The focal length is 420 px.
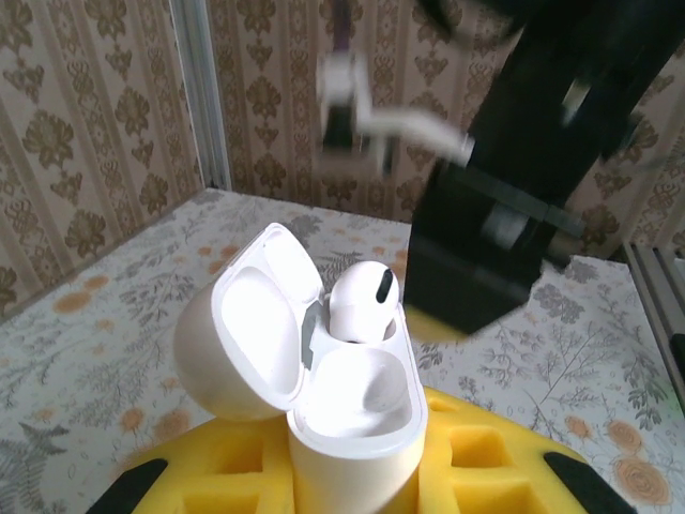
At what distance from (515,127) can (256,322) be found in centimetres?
15.0

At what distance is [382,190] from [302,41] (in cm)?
27.0

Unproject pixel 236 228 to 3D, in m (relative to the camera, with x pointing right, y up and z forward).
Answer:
(-0.174, 0.046, 0.658)

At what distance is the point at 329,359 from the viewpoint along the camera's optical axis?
0.074 metres

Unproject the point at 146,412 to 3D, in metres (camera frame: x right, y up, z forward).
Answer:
(-0.182, -0.141, 0.377)

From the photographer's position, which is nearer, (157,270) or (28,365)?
(28,365)

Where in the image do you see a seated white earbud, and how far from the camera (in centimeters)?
(362, 300), 8.5 centimeters

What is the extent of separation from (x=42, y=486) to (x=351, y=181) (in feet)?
1.914

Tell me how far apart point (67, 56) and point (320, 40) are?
34.2 cm

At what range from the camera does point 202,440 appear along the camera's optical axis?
6.9cm

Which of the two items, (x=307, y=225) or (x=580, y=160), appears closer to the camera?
(x=580, y=160)

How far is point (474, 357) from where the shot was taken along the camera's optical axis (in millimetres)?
441

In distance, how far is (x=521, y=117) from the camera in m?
0.168

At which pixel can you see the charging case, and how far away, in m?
(359, 434), 0.061 m

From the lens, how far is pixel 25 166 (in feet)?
1.633

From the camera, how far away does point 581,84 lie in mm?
157

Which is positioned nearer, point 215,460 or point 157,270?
point 215,460

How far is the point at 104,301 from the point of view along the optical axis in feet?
1.657

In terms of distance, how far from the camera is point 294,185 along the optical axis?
79.4 cm
